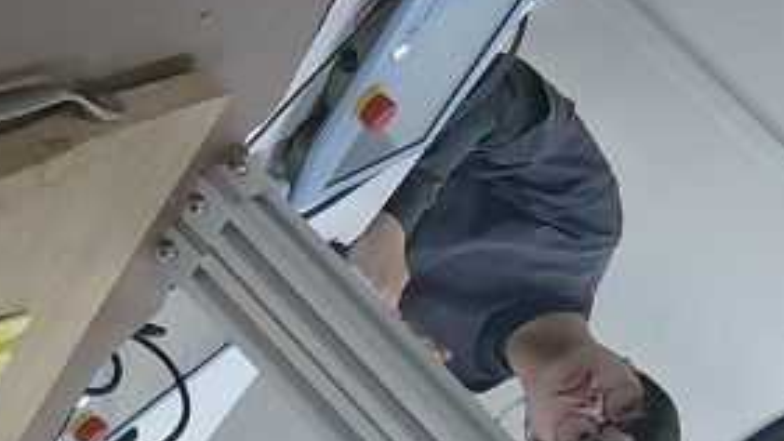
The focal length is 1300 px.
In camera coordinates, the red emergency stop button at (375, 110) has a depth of 951 mm.
